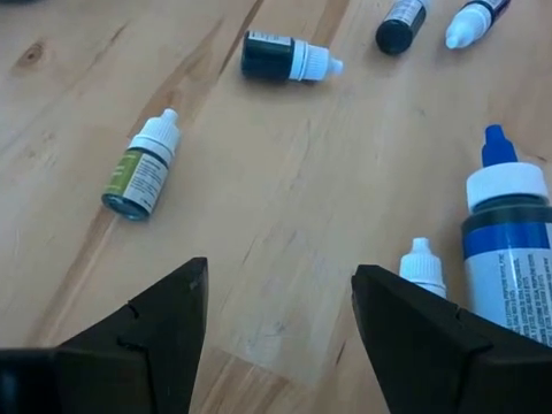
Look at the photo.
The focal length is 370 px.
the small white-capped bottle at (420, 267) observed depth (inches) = 5.6
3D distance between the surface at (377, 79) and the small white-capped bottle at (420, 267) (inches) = 4.0
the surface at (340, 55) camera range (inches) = 7.8
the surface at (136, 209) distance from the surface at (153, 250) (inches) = 0.7
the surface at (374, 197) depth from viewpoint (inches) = 6.6
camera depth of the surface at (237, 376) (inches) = 5.2
